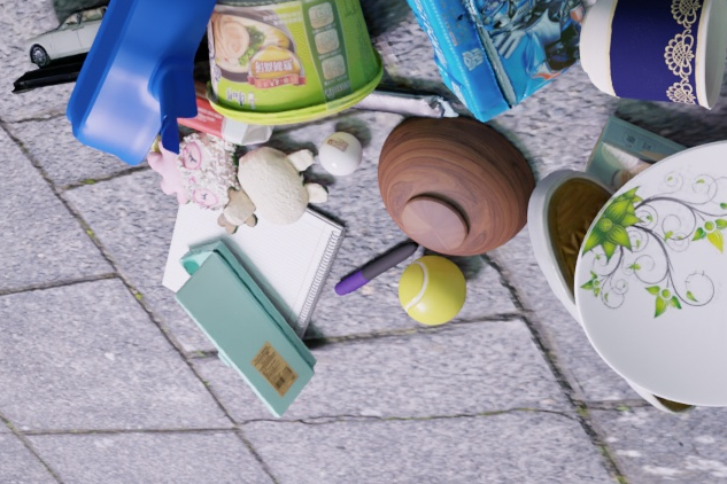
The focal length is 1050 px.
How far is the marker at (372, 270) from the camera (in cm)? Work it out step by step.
Edge pixels: (335, 292), (416, 242)
Real span across the view ≈ 9.6 cm
Span in pixels = √((416 − 335)² + (292 − 242)²) = 95 px
Distance from the camera = focal length × real span ÷ span in pixels = 1050 × 9.6 ÷ 95 = 106.1 cm
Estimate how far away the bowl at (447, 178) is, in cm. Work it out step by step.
Edge pixels: (378, 186), (534, 186)
Real span across the view ≈ 13.8 cm
Span in pixels = 534 − 378 = 156 px
Distance from the camera = focal length × real span ÷ span in pixels = 1050 × 13.8 ÷ 156 = 92.9 cm
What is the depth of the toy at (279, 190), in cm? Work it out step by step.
Edge pixels: (228, 194), (328, 194)
Real span across the view ≈ 9.7 cm
Span in pixels = 328 − 228 = 100 px
Distance from the camera = focal length × real span ÷ span in pixels = 1050 × 9.7 ÷ 100 = 101.8 cm
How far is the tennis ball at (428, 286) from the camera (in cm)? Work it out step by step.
Edge pixels: (432, 254), (432, 326)
Real span across the view ≈ 6.8 cm
Span in pixels = 326 − 254 = 72 px
Distance from the camera = focal length × real span ÷ span in pixels = 1050 × 6.8 ÷ 72 = 99.2 cm
